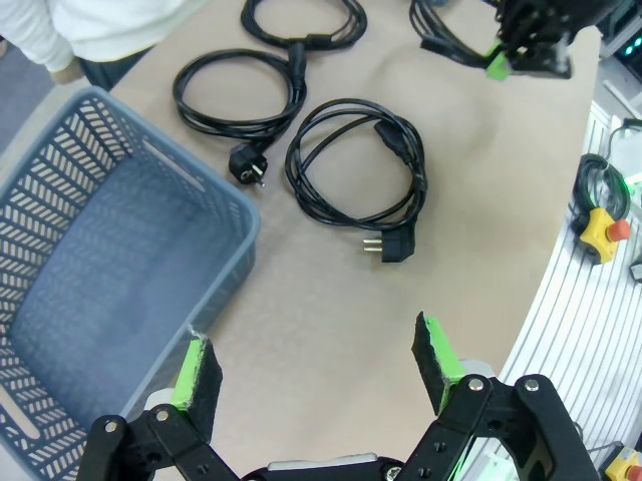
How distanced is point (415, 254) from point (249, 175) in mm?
197

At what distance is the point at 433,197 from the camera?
407 millimetres

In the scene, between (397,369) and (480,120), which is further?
(480,120)

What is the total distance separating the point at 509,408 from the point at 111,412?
0.387m

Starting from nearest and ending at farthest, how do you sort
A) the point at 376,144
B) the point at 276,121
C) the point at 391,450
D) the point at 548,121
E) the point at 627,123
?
the point at 391,450 → the point at 276,121 → the point at 376,144 → the point at 548,121 → the point at 627,123

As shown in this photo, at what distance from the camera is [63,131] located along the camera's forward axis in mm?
266

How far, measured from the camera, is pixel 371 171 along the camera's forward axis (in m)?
0.405

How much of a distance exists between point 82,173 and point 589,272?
81.8 centimetres

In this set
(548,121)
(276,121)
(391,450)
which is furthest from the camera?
(548,121)

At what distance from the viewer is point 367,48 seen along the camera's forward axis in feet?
1.459

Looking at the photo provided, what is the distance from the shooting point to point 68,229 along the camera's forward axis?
1.155 feet

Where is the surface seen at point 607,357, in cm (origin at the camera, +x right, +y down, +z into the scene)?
(56.0, 21.9, 53.6)

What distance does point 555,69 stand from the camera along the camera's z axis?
230mm

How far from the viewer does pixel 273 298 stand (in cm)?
36.6

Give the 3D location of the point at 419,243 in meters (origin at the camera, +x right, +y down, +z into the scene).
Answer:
(0.107, -0.003, 0.393)

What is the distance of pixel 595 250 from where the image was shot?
1.785 feet

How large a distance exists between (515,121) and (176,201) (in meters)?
0.457

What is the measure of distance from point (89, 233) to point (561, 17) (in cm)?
50.5

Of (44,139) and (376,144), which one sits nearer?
(44,139)

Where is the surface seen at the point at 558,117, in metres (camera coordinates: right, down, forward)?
(0.368, -0.201, 0.461)

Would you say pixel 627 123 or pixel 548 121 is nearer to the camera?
pixel 548 121

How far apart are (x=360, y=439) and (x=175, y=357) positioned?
0.691 feet

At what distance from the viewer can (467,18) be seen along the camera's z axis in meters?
0.485
